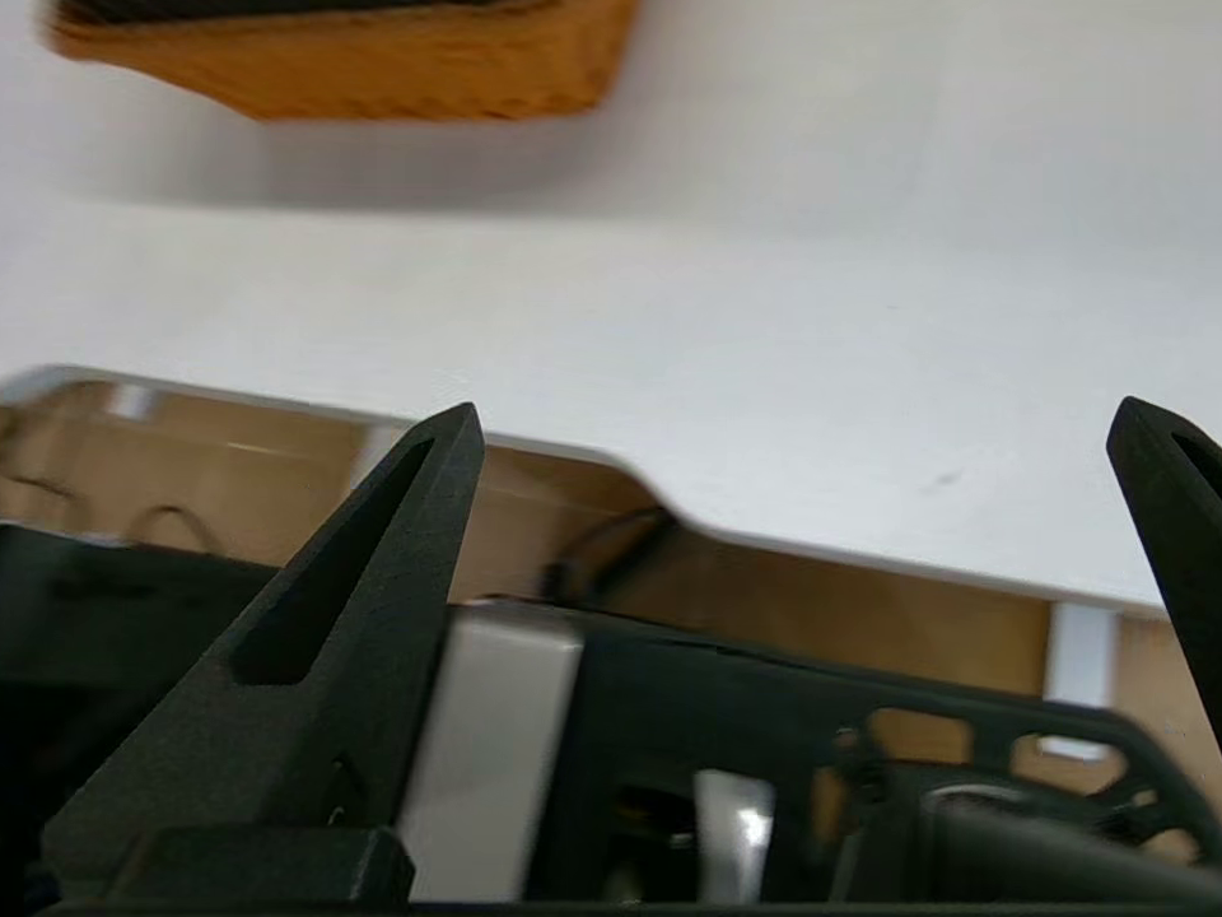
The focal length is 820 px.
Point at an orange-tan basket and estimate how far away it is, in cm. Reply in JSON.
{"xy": [516, 59], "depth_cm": 37.8}
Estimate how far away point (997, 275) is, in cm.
35.0
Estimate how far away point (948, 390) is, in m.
0.335
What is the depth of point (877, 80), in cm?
40.1
